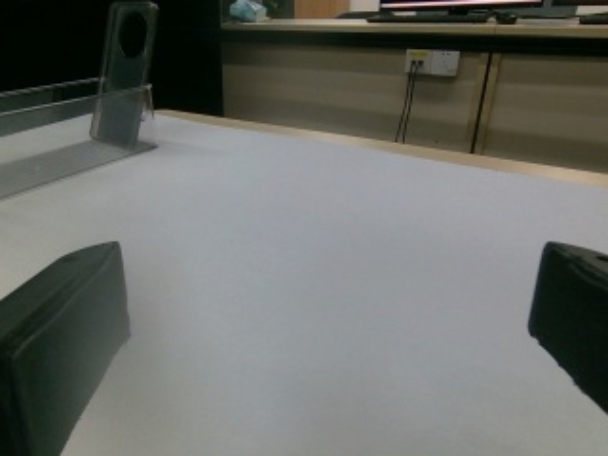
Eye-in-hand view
What's the distance from my viewpoint to the spot at [103, 103]?
16.3 inches

does the spot at [475, 65] exceed 110 inches in distance from the camera
No

What's the depth to the phone case near [124, 73]?
18.1 inches

Checking: how far is the spot at [56, 415] from my camera right now?
2.4 inches

